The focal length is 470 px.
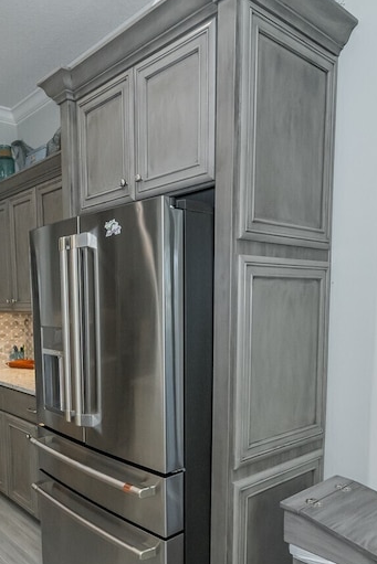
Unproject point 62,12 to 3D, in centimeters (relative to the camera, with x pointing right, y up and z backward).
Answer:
(-74, 151, -284)

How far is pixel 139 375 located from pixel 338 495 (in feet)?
2.89

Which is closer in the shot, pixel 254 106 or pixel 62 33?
pixel 254 106

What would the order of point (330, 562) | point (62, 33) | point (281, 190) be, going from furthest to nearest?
1. point (62, 33)
2. point (281, 190)
3. point (330, 562)

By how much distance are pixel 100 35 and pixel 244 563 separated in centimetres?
306

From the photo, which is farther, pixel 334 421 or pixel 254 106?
pixel 334 421

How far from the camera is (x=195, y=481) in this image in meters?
1.64

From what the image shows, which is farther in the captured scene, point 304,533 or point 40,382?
point 40,382

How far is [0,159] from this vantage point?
12.7ft

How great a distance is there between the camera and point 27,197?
3400 millimetres

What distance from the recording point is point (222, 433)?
1.63 metres

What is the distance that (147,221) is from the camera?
5.27 ft

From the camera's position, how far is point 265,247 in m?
1.78

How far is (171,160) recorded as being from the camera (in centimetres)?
184

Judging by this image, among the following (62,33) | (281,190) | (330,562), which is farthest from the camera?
(62,33)

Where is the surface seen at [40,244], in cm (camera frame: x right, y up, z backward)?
(-67, 16, -206)

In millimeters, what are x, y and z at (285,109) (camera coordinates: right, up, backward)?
(332, 598, -1850)

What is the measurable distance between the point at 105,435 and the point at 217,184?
1.01 m

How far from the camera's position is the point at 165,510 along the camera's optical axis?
1.54m

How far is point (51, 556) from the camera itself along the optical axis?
6.70ft

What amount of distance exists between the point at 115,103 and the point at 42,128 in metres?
2.00

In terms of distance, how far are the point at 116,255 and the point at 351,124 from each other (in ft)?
3.64

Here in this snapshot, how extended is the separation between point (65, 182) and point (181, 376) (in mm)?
1217
